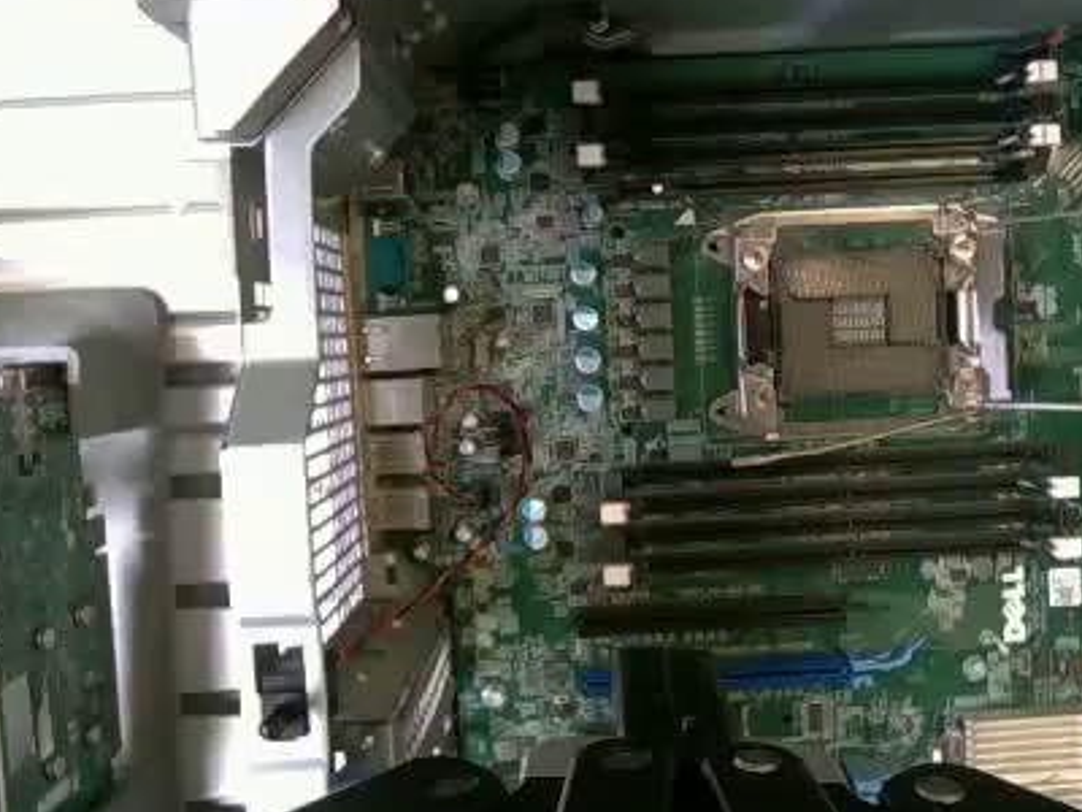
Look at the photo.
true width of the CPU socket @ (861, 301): 9 centimeters
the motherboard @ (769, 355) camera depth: 36 centimeters
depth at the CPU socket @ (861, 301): 36 centimeters
